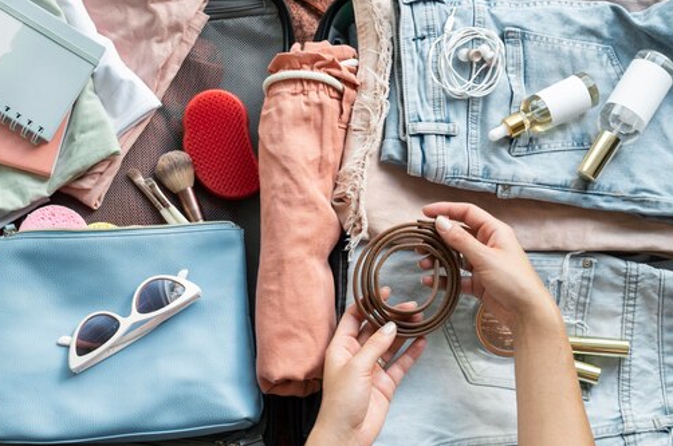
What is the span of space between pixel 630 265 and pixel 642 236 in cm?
4

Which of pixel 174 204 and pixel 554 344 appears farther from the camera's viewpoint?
pixel 174 204

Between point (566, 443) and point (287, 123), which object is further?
point (287, 123)

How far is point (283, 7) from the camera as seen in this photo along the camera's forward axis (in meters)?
1.00

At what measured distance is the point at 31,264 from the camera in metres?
0.87

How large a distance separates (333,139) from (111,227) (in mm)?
276

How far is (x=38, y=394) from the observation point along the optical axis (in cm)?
84

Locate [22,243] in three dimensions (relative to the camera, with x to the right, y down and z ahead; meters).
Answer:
(-0.35, 0.02, 0.87)

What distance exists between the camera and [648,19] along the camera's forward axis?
926 mm

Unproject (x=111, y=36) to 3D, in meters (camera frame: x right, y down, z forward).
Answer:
(-0.28, -0.23, 0.98)

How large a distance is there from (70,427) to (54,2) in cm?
49

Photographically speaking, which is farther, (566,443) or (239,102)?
(239,102)

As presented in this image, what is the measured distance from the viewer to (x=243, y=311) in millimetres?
903

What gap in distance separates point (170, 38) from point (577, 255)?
0.55 m

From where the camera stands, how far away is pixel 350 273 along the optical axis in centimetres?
91

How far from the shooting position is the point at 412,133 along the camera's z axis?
872 millimetres

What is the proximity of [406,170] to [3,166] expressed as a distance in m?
0.47

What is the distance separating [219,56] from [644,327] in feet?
2.00

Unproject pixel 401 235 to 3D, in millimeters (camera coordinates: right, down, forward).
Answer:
(68, 13, 833)

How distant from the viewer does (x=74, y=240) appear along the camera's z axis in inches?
34.4

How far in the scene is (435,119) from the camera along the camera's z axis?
878mm
